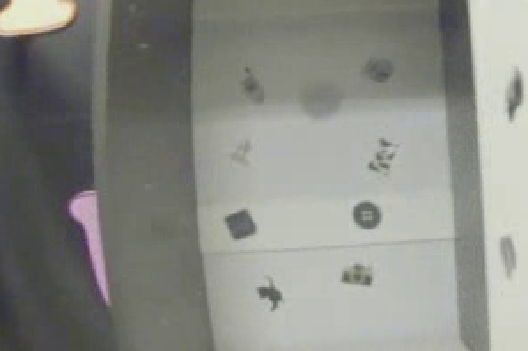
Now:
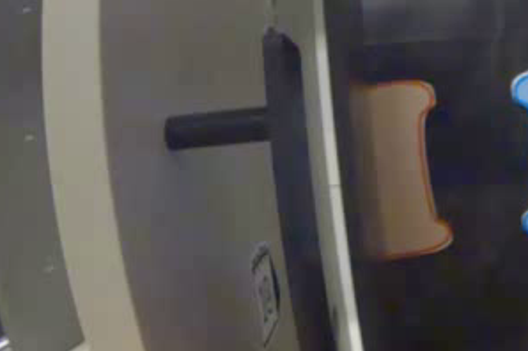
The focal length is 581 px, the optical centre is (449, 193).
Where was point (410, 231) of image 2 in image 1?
hidden
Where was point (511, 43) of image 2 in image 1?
out of view
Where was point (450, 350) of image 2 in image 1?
out of view
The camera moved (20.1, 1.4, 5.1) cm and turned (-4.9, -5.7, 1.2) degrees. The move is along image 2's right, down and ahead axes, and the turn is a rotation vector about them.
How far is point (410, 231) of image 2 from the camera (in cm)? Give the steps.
In image 1: hidden, so can't triangulate
Depth: about 94.8 cm
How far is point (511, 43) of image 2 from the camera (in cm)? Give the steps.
In image 1: out of view, so can't triangulate
Depth: about 91.4 cm
